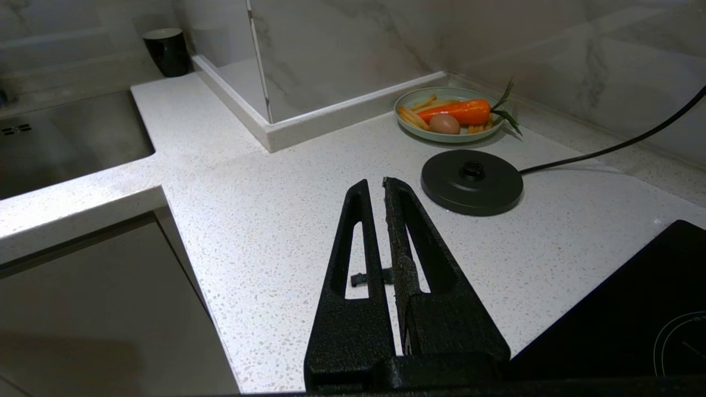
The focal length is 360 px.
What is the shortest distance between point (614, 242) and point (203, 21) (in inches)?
30.99

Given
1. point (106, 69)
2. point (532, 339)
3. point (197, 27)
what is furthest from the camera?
point (106, 69)

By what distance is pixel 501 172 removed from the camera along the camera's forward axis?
50.5cm

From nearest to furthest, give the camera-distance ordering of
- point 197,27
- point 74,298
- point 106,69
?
point 74,298
point 197,27
point 106,69

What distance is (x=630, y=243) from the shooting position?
16.33 inches

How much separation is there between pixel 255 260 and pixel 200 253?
0.072m

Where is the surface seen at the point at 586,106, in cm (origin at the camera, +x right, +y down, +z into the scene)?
(36.9, -15.1, 55.8)

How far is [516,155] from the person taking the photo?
568 mm

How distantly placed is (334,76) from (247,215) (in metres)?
0.293

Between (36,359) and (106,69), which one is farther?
(106,69)

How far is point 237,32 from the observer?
55.2 centimetres

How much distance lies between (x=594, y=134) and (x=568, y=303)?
33.0 cm

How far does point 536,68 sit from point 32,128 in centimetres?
108.2

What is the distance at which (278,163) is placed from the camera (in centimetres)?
58.1

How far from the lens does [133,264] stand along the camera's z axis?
2.002ft

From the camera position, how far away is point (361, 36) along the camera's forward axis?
1.982 feet

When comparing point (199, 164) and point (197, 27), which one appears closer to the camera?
point (199, 164)

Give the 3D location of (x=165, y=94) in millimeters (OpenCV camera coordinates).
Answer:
(-439, -250, 823)

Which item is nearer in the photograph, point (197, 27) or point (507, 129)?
point (507, 129)

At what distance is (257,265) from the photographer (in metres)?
0.414

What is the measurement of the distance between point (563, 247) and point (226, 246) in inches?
15.96

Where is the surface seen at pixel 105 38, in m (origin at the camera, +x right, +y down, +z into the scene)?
(-0.620, -0.407, 0.881)

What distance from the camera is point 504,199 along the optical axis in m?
0.466
